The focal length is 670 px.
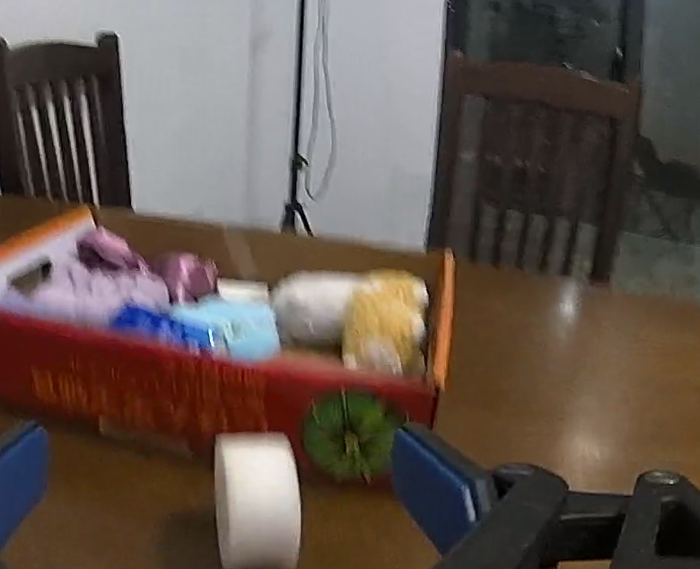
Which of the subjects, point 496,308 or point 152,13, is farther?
point 152,13

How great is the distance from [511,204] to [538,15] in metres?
0.861

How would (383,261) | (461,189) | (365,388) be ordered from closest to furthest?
(365,388)
(383,261)
(461,189)

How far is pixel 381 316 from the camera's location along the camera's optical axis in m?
0.459

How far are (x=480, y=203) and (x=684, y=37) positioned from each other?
1082 mm

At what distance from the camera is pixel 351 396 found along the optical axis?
336mm

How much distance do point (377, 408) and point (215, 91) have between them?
1.655 metres

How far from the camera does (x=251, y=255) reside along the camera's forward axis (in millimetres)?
566

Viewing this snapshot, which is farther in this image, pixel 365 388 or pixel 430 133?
pixel 430 133

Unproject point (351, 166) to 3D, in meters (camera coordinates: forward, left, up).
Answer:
(2.060, -0.009, 0.364)

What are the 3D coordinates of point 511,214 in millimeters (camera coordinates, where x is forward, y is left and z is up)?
(1414, -353, 149)

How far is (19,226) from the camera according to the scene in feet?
2.436

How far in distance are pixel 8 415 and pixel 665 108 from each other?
2081 millimetres

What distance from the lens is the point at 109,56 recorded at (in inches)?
47.78

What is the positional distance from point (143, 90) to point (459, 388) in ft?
4.019

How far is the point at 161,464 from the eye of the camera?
35.8 centimetres

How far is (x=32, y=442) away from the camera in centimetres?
12.4

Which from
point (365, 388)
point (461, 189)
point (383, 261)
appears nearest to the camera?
point (365, 388)

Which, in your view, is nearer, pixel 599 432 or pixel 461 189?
pixel 599 432

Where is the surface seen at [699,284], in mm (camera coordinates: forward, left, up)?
(2098, -1225, -1)

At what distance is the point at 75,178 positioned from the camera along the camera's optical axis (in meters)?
1.150

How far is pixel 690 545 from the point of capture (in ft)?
0.278

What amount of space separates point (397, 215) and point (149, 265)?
1576 millimetres
